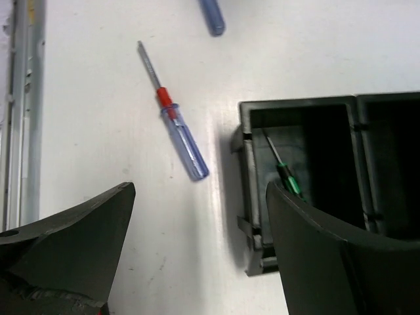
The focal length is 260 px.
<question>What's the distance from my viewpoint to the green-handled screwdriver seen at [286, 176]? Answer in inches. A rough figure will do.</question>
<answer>12 inches</answer>
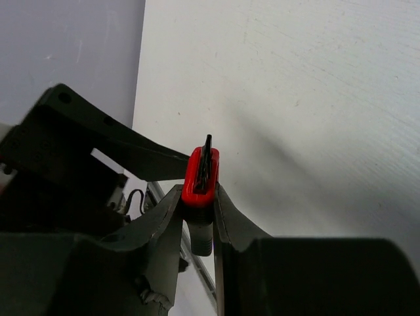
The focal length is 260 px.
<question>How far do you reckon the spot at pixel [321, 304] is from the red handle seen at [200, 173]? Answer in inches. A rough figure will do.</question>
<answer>4 inches</answer>
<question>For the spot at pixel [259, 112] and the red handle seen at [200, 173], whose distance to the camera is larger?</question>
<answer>the spot at pixel [259, 112]</answer>
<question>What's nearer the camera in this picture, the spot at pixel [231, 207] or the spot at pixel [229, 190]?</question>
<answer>the spot at pixel [231, 207]</answer>
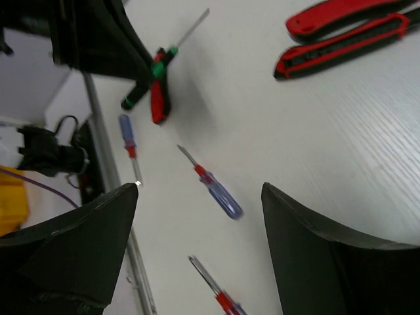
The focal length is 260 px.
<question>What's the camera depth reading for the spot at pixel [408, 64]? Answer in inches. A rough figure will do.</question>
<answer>10 inches</answer>
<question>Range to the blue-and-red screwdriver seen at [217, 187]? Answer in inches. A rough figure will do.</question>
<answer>15 inches</answer>
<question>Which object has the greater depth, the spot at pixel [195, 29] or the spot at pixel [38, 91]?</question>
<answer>the spot at pixel [38, 91]</answer>
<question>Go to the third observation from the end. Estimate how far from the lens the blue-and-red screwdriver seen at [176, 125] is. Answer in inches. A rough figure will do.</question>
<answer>12 inches</answer>
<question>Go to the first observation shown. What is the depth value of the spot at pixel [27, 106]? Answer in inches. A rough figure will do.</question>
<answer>12 inches</answer>
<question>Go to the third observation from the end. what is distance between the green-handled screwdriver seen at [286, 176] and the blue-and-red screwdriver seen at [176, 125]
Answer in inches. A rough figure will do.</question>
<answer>6 inches</answer>
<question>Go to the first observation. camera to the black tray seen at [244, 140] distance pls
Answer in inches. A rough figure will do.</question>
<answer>10 inches</answer>
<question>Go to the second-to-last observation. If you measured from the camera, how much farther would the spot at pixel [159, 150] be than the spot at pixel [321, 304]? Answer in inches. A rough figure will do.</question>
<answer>6 inches</answer>
